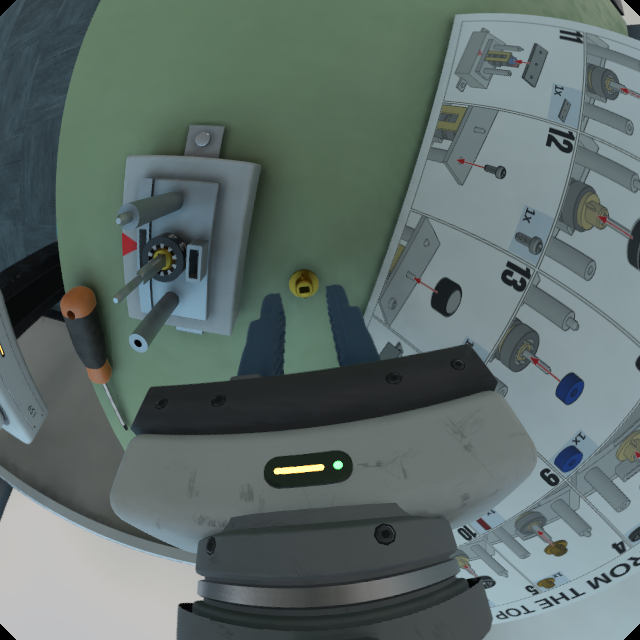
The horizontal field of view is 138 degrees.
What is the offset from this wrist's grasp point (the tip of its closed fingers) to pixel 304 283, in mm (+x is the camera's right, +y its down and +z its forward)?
(-1, -14, 12)

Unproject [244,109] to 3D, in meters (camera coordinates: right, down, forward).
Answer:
(-0.046, -0.129, 0.123)

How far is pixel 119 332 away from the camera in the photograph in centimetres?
19.4

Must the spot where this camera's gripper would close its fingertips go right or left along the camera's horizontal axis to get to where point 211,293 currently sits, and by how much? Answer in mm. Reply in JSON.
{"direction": "left", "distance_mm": 58}

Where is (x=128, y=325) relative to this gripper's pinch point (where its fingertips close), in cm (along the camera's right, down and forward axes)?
(-15.9, 1.5, 2.8)

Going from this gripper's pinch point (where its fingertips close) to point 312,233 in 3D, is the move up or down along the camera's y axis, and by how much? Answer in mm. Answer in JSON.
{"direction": "up", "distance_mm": 47}

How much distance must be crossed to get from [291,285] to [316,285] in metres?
0.02

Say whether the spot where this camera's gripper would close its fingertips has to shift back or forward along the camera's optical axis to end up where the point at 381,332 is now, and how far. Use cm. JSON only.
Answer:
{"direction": "forward", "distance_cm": 2.6}

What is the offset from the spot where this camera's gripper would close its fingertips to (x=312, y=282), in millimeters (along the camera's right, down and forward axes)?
(4, -16, 23)

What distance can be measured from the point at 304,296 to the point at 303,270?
0.71 inches

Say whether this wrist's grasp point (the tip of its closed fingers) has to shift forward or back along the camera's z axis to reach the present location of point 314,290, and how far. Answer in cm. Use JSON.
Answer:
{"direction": "forward", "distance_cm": 2.6}

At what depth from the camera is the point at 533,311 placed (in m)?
0.10

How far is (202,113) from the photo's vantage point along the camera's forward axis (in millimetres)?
120

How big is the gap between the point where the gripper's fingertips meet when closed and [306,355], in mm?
72

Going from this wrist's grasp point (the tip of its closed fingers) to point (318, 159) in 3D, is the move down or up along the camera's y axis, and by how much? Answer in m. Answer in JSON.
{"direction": "up", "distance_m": 0.090}

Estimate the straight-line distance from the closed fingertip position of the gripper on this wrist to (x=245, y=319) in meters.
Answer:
0.06

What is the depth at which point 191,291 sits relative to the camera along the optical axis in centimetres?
14.5

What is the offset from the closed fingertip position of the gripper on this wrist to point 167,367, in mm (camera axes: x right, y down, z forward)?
(-133, 55, 55)

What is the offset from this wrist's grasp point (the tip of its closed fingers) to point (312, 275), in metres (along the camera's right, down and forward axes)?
(0.004, -0.021, 0.020)

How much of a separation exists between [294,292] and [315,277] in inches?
0.74
